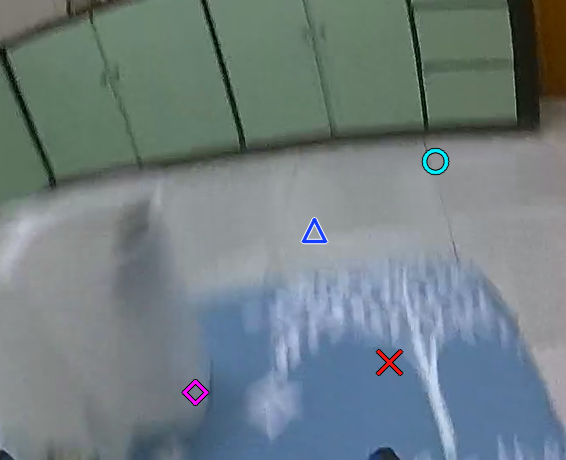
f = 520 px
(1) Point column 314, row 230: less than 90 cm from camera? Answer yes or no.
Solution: no
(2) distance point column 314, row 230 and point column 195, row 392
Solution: It comes to 125 cm.
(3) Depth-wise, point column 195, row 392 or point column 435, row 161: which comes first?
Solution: Point column 195, row 392.
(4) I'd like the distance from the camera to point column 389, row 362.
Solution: About 29 cm.
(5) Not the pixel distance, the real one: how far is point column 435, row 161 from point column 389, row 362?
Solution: About 160 cm.
